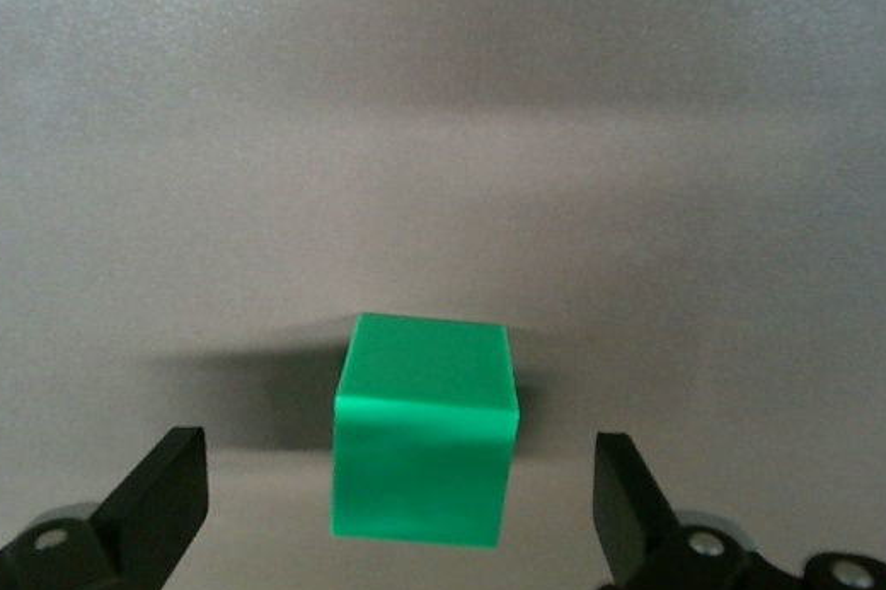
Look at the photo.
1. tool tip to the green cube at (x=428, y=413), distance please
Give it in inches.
Roughly 2.2in
